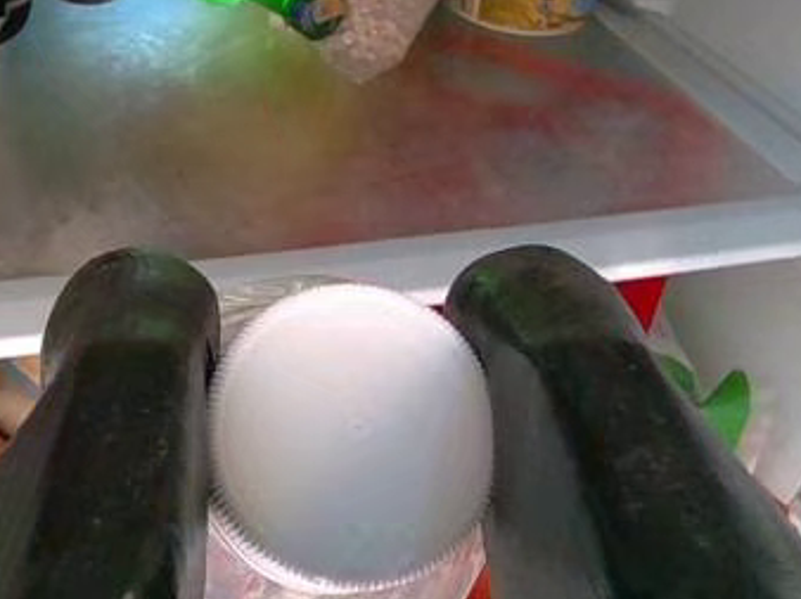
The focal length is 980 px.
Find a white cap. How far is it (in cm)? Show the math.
Pixel: (349, 401)
Opposite edges: (351, 285), (351, 590)
Span in pixels = 590 - 285 = 305 px
True span ≈ 2.7 cm
Depth = focal length · true span / span in pixels = 980 · 2.7 / 305 = 8.7 cm
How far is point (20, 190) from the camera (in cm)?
39.9
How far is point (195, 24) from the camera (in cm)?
55.2
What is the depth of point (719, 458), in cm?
6.9
